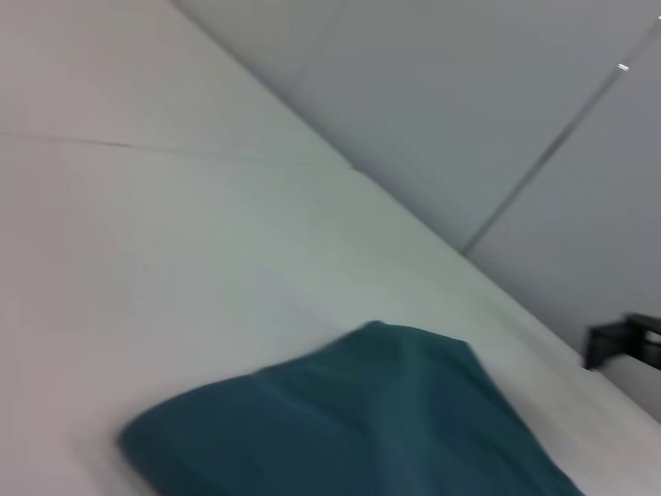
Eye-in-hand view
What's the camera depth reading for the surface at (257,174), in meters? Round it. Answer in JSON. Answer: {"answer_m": 0.67}
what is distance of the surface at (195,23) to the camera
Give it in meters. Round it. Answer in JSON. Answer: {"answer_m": 1.09}
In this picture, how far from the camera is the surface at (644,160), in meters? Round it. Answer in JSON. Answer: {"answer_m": 0.80}
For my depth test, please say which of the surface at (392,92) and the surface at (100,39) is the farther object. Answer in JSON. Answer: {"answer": "surface at (392,92)"}
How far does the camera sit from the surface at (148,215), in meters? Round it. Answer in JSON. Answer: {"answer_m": 0.46}
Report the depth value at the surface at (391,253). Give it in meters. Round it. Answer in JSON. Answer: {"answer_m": 0.71}
